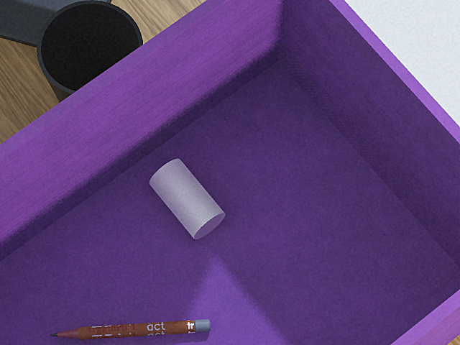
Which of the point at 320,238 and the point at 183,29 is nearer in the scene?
the point at 183,29

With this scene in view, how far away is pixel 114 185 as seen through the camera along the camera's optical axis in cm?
105.0

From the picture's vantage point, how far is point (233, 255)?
40.62 inches

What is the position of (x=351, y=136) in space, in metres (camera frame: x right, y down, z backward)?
(0.092, -0.027, -1.053)

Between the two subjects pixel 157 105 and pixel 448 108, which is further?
pixel 448 108

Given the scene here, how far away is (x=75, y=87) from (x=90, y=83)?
176 mm

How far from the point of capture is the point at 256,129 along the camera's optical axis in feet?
3.50

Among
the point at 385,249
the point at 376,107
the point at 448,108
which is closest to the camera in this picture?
the point at 376,107

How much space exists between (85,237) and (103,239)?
14 mm

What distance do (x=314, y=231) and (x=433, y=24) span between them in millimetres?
1172

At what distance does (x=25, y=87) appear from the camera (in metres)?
1.08

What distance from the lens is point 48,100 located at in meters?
1.08

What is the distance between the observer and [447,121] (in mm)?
890

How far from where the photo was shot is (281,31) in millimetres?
1038

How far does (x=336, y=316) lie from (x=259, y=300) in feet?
0.19

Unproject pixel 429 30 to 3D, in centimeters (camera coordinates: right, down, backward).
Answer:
(30.9, -22.0, -214.6)

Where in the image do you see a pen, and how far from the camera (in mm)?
[136, 330], 1001 mm

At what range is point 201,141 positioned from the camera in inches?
41.85
